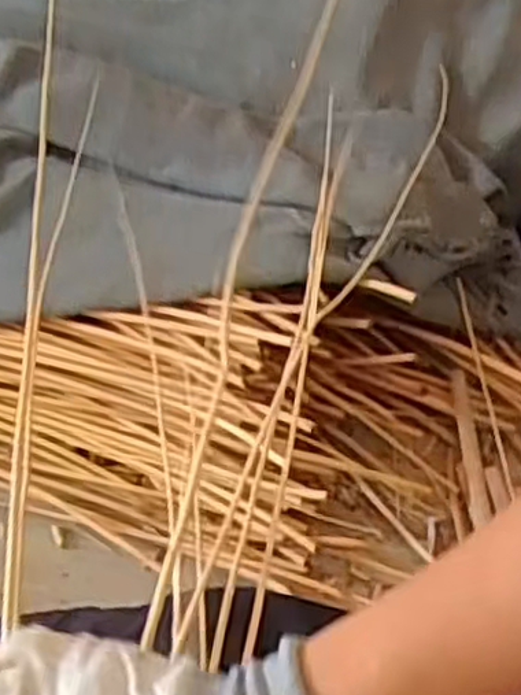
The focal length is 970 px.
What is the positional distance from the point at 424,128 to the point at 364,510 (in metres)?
0.361

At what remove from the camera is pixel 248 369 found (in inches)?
32.16

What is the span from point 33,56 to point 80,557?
0.477 m

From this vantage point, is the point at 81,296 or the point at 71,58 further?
the point at 71,58

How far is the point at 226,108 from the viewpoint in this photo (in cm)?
95.3

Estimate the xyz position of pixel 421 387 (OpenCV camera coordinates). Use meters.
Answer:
(0.151, 0.037, 0.904)

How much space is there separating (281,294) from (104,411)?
0.197 meters

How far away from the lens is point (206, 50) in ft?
3.265

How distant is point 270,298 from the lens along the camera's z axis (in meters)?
0.820

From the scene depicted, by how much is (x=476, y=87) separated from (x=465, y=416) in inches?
12.37

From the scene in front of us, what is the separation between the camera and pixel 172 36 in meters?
1.003

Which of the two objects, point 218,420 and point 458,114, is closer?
point 218,420

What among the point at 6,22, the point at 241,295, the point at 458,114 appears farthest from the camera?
the point at 6,22

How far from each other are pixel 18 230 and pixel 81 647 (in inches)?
21.76

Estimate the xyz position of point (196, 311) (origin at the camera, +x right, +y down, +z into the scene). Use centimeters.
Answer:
(-5.3, -2.9, 82.6)

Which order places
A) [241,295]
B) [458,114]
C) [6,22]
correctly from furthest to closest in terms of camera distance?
[6,22] → [458,114] → [241,295]

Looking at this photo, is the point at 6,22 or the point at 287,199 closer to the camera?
the point at 287,199

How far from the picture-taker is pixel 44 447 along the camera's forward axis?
88.9cm

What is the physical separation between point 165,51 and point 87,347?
12.54 inches

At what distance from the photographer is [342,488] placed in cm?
87.5

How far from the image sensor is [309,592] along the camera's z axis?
2.635 feet

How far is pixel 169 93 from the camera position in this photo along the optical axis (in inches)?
37.49

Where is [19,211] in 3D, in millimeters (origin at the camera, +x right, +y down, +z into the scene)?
(-211, -119, 880)
